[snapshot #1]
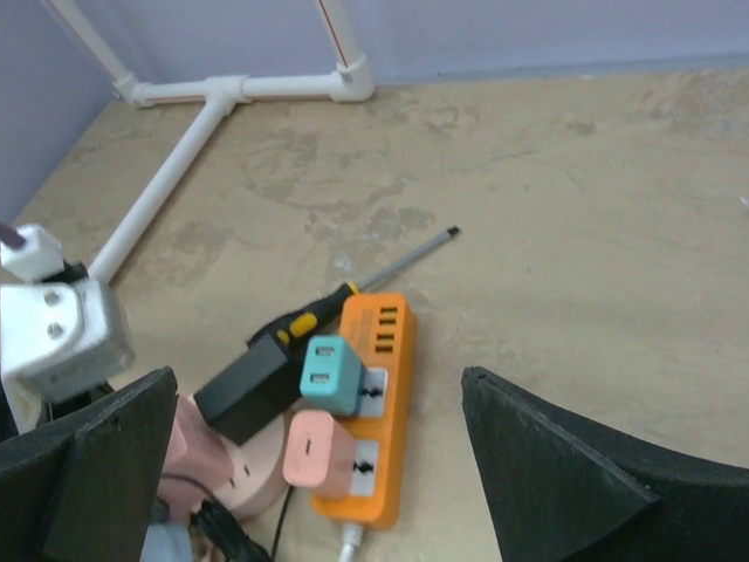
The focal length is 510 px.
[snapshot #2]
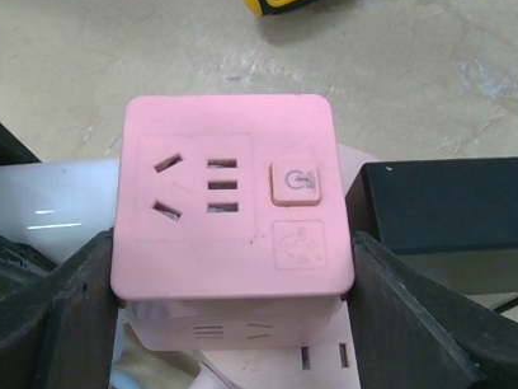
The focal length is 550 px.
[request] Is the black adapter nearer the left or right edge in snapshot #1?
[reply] Left
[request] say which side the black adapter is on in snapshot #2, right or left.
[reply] Right
